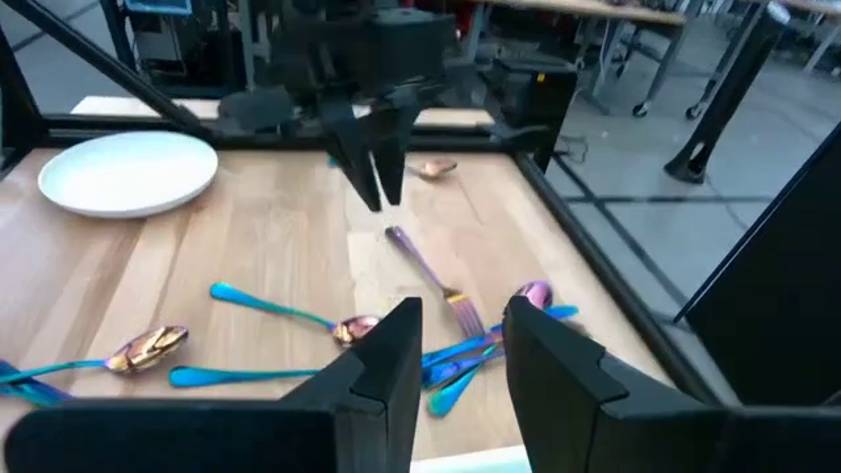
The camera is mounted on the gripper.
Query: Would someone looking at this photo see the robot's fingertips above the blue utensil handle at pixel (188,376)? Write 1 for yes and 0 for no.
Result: 1
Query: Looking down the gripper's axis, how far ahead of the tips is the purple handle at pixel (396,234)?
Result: 0.412 m
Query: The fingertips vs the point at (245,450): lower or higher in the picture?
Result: higher
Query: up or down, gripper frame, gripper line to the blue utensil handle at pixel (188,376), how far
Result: 0.182 m down
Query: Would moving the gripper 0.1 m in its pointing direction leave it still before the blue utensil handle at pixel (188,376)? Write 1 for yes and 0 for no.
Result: 1
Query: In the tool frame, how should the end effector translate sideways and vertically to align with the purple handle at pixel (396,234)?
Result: 0.046 m to the left / 0.130 m down
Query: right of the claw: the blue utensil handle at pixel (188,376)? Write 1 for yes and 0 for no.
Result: 0
